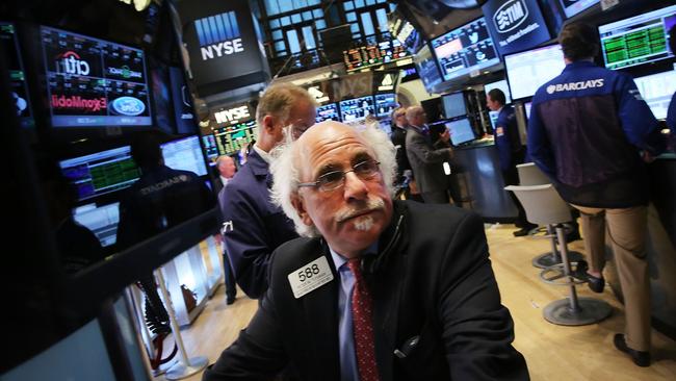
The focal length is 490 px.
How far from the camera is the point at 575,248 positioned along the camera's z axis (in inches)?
202

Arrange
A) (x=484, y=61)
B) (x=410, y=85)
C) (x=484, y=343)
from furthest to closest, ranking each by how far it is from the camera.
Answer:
(x=410, y=85) > (x=484, y=61) > (x=484, y=343)

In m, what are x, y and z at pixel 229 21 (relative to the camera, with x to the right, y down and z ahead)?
(-1.36, -2.11, 6.09)

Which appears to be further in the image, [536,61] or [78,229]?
[536,61]

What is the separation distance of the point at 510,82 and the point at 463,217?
468 cm

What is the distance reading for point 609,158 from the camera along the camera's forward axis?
2.85 metres

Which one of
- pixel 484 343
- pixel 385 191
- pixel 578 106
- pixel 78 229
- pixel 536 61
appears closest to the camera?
pixel 78 229

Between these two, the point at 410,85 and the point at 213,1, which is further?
the point at 410,85

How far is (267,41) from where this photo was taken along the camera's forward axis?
71.7 ft

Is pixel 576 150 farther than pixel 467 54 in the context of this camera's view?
No

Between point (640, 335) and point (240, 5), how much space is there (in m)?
5.41

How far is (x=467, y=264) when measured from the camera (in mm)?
1217

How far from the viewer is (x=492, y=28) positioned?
20.3 feet

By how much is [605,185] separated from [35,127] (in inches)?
117

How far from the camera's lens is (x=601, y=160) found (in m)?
2.88

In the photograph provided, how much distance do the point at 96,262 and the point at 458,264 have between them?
2.74 feet

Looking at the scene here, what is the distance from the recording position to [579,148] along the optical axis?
2969mm

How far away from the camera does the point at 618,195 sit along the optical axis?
2795 millimetres

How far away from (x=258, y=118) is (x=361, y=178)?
1.03 metres

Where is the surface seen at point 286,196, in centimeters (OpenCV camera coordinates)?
(-16, 2, 153)

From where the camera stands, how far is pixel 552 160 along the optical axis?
10.8 feet

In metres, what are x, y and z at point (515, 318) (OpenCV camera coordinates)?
(1.40, 1.00, 3.85)

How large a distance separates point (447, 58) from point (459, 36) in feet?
1.89
